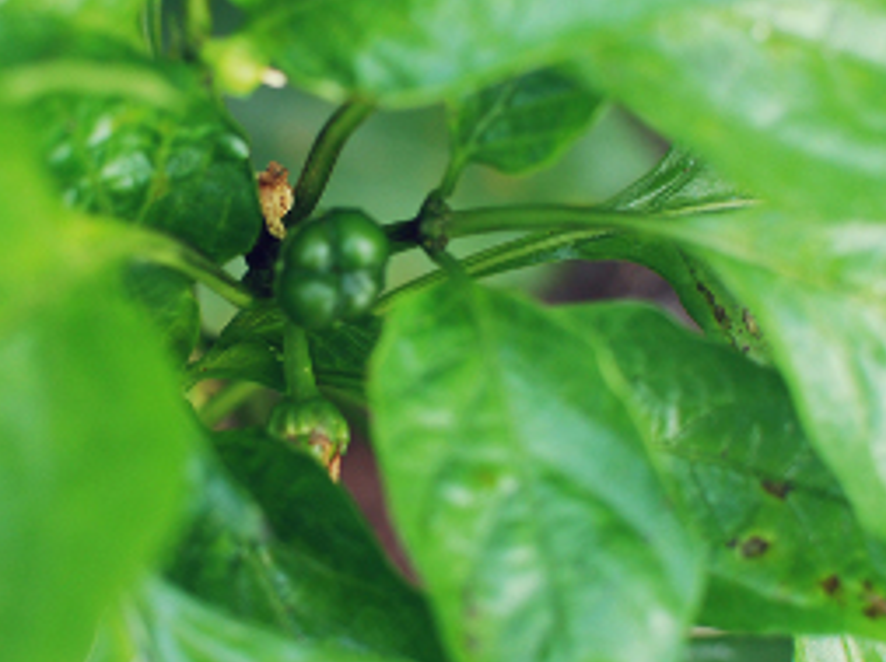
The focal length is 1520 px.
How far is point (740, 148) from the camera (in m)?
0.20
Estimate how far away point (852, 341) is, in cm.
23.0
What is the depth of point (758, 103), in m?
0.20
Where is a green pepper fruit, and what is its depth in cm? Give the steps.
Position in the image: (330, 267)
Endpoints: (295, 323), (369, 218)
Apparent span = √((369 − 295)² + (323 − 218)²) = 128 px
Actual span ≈ 2.0 cm
Distance from the camera = focal length × actual span ÷ apparent span = 1520 × 2.0 ÷ 128 = 23.8 cm
